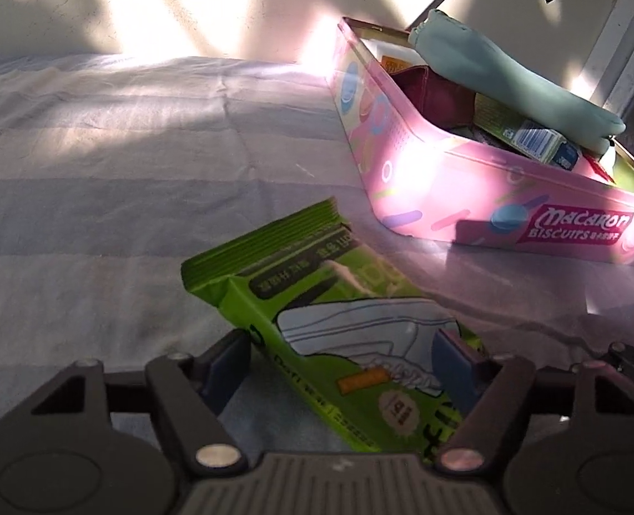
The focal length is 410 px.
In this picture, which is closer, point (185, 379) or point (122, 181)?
point (185, 379)

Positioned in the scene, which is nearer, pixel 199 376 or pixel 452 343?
pixel 199 376

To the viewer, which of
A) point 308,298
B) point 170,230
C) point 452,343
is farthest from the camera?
point 170,230

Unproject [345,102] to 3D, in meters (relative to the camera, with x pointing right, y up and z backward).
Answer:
(0.024, 0.135, -0.344)

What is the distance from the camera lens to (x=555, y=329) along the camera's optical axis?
0.738 feet

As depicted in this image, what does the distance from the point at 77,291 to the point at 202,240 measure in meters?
0.070

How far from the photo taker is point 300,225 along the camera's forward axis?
0.593ft

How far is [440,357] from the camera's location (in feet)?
0.445

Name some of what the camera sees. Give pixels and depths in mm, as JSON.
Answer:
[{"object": "crinkly green packet", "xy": [327, 311], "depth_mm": 152}]

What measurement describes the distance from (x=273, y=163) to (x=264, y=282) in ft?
0.455

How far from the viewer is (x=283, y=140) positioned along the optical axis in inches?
11.79

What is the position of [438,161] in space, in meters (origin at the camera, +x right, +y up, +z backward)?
(0.066, 0.052, -0.215)

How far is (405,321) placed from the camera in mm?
156

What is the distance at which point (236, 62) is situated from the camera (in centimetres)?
40.7

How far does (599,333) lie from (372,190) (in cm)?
18.7

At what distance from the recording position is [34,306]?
153 mm

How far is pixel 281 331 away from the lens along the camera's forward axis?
14.4cm

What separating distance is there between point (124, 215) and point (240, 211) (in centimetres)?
6.5
